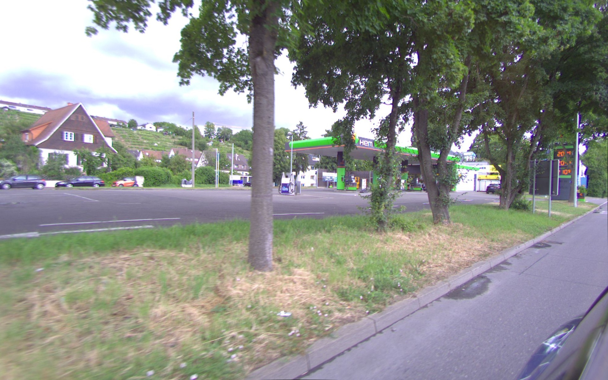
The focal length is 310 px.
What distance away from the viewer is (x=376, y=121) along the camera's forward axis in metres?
7.55

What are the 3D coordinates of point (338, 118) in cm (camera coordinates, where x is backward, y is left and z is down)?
(-840, -104, -174)

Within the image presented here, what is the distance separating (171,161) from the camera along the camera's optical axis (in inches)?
2582

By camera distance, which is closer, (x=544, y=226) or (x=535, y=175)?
(x=544, y=226)

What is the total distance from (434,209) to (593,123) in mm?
25486

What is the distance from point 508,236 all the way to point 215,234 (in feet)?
24.3

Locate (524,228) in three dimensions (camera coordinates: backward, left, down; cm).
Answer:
(-972, -696, 125)

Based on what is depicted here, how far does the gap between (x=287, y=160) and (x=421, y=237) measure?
65827mm

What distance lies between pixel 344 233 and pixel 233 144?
212ft

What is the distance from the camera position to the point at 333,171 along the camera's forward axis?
2398 inches

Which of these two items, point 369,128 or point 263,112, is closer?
point 263,112

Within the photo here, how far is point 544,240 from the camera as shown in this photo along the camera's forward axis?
905 centimetres

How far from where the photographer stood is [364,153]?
767cm

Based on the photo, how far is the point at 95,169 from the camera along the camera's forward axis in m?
40.0

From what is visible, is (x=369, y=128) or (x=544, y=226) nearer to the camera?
(x=369, y=128)

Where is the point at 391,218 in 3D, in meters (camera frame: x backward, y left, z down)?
(-8.67, -2.52, 0.84)

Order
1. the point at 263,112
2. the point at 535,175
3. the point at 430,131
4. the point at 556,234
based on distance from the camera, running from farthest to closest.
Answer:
the point at 535,175, the point at 556,234, the point at 430,131, the point at 263,112

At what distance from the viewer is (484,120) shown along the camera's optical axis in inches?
592

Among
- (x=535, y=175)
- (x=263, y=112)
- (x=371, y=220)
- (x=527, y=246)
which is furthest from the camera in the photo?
(x=535, y=175)

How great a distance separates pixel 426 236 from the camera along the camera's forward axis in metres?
7.37

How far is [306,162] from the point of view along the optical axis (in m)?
79.4

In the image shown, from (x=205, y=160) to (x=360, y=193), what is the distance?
7369cm

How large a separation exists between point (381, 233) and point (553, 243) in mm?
5339
